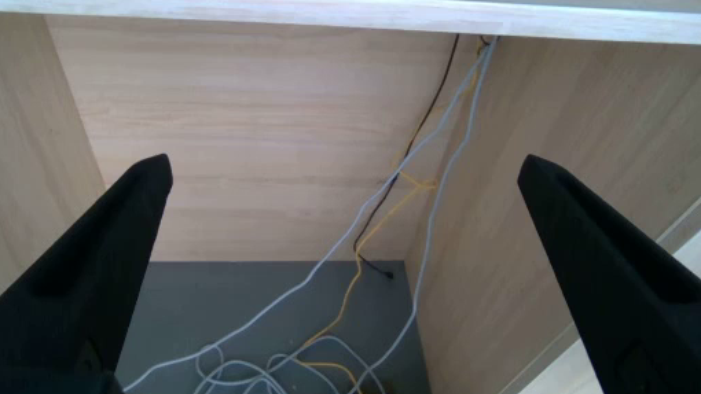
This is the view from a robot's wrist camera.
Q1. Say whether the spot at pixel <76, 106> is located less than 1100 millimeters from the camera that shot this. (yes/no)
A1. Yes

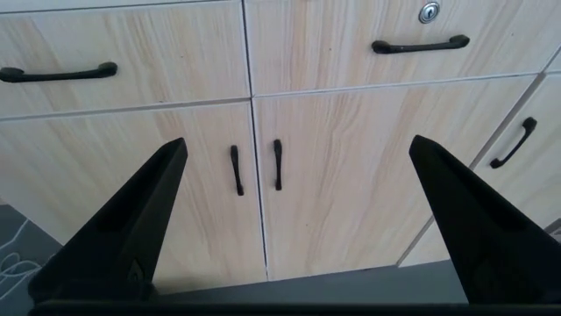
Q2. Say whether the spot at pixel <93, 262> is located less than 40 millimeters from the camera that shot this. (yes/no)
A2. No

